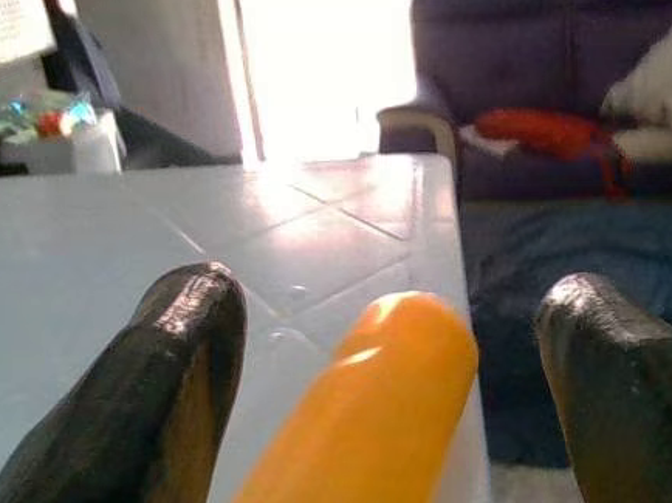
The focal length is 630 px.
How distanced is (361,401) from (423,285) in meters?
0.157

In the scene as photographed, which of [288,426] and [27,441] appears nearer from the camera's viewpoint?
[27,441]

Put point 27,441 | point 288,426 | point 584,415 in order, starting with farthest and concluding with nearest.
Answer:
1. point 288,426
2. point 584,415
3. point 27,441

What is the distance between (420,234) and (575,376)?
334 mm

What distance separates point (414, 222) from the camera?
1.444 ft

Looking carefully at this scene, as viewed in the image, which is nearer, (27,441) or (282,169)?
(27,441)

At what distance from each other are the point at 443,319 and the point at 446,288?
10.6 cm

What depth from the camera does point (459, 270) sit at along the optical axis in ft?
1.191

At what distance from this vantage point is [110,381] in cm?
6.7

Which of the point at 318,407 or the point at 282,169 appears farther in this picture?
the point at 282,169

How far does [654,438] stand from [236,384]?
0.059 metres

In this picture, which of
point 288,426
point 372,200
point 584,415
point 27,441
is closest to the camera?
point 27,441

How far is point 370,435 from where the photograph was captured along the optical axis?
18.8cm

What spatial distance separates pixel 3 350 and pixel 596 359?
32.1cm

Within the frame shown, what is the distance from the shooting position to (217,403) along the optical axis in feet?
0.277

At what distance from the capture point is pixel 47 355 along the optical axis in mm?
313

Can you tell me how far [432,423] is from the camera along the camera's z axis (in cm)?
20.2

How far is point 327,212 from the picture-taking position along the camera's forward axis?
471 mm

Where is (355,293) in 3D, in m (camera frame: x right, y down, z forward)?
(0.010, 0.023, 0.345)

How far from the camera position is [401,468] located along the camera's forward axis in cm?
18.3

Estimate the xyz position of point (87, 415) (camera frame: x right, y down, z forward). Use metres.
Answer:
(-0.025, 0.017, 0.062)

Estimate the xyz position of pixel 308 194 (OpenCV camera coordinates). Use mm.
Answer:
(-22, -46, 511)
